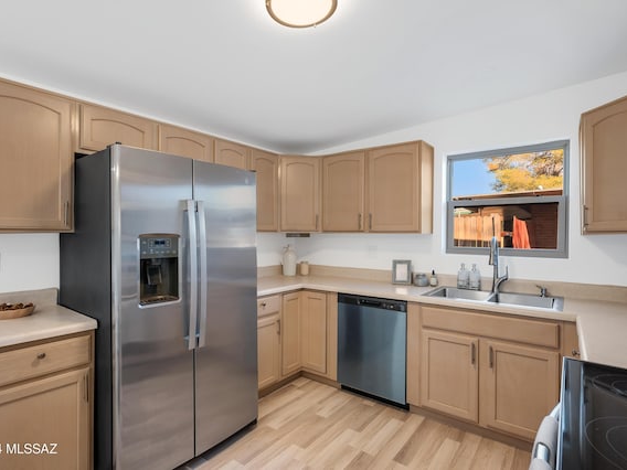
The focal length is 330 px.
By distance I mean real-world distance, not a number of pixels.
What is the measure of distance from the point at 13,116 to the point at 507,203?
3.31 m

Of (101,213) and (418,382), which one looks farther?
(418,382)

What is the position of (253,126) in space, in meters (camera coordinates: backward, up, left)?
(-2.92, 0.96, 0.53)

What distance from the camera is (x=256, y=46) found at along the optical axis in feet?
5.68

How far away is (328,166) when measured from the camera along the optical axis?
10.8ft

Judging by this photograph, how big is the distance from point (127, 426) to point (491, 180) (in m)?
2.99

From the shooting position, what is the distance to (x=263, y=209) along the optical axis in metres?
3.18

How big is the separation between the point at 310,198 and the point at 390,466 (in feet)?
7.49

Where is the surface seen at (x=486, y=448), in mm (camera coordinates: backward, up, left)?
(-2053, -1337, -1082)

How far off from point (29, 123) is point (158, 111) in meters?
0.89

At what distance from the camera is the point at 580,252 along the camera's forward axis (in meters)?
2.26

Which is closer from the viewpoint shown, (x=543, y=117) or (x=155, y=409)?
(x=155, y=409)

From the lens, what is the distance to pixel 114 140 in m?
2.16

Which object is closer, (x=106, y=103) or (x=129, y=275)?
(x=129, y=275)

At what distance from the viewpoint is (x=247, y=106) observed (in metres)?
2.50

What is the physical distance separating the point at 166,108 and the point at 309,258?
6.77 ft

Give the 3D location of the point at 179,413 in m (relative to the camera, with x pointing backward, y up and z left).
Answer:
(-1.85, -1.00, 0.75)

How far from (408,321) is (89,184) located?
2239 mm

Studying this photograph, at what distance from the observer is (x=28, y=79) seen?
204 cm

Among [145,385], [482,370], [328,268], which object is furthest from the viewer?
[328,268]

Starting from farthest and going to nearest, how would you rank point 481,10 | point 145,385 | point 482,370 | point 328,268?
point 328,268, point 482,370, point 145,385, point 481,10

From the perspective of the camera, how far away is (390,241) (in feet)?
10.4

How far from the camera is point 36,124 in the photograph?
1858mm
